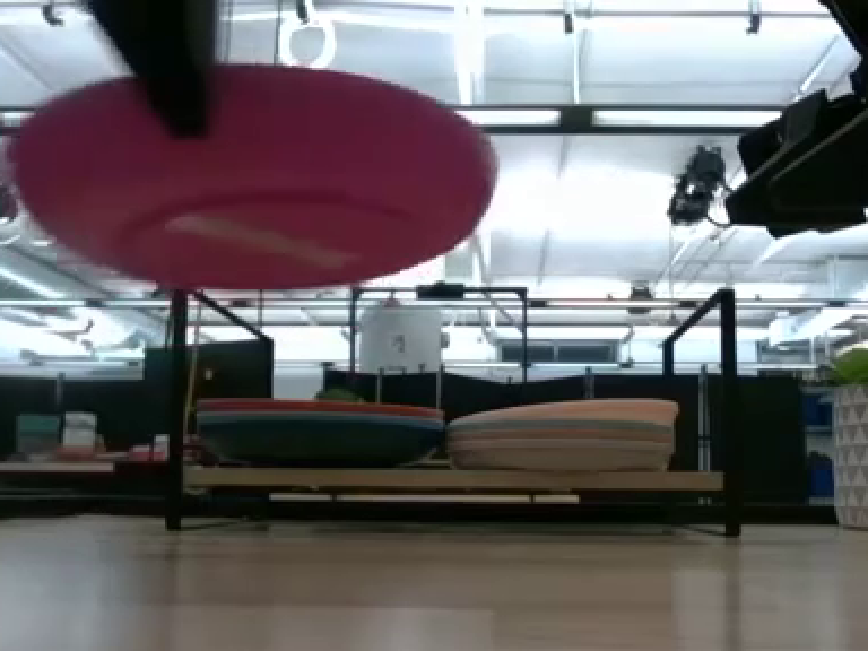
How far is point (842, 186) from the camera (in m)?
0.27
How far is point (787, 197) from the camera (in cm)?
26.5
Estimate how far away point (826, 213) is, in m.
0.31
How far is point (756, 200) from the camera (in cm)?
29.5
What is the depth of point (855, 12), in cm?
30.9
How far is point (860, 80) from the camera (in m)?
0.32
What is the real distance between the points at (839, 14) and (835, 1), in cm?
0.6
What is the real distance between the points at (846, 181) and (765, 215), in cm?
3.6
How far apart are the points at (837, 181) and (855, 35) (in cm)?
10.0
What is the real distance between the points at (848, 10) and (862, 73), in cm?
2.7
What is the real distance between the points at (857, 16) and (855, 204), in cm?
9.9
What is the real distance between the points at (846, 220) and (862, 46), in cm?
7.6
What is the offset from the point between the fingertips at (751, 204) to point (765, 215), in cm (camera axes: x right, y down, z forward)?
1.1, 0.0, 1.6
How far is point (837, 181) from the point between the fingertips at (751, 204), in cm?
3.0
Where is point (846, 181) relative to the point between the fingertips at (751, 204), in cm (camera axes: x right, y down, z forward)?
2.9, -0.4, -1.5
